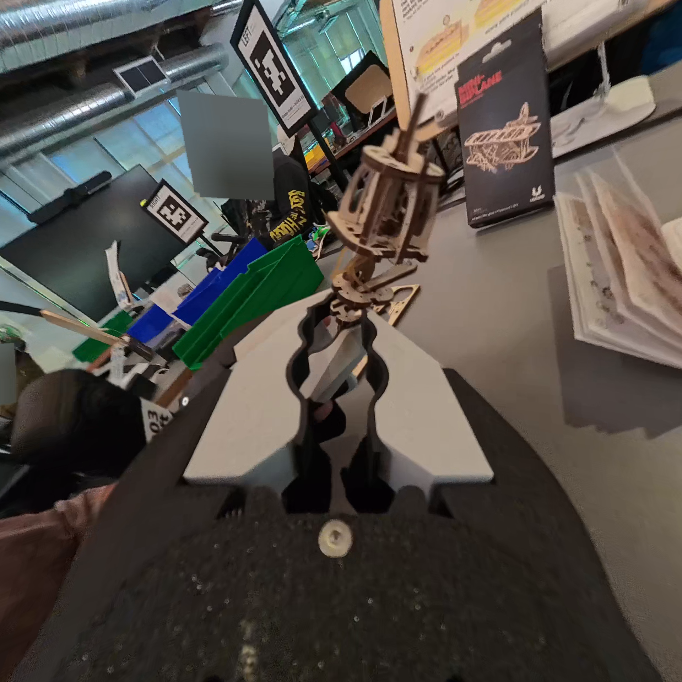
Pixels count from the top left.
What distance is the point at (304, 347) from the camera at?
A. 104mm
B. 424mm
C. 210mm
A. 104mm
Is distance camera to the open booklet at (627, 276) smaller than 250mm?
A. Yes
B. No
A. Yes
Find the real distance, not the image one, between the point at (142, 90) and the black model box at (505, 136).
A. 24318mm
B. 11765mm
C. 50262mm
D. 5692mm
D. 5692mm
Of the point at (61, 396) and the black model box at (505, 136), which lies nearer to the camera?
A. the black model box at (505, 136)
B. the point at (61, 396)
B. the point at (61, 396)
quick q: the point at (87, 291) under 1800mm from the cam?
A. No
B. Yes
A. No
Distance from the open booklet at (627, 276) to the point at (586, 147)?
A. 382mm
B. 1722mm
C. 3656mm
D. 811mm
A. 382mm
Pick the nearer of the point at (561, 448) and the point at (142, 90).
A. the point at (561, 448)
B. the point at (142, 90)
A. the point at (561, 448)
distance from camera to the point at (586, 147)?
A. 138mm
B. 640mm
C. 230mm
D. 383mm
D. 383mm
